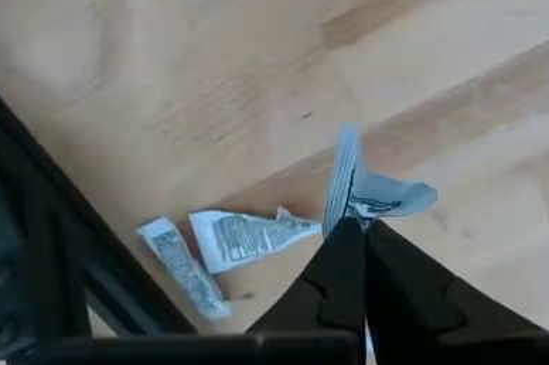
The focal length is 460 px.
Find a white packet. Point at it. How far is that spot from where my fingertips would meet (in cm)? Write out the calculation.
Where the fingertips would meet: at (357, 234), depth ~ 11.0 cm
White packet: at (241, 236), depth ~ 20.6 cm
Ahead = object depth - fingertip depth = 20.6 - 11.0 = 9.6 cm
Right of the fingertips ~ -4.3 cm
Down from the fingertips ~ 1.8 cm
Total distance = sqrt(ahead**2 + right**2 + down**2) = sqrt(9.6**2 + (-4.3)**2 + 1.8**2) = 10.7 cm
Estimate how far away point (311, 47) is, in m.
0.176
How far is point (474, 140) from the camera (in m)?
0.194
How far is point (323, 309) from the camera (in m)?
0.064
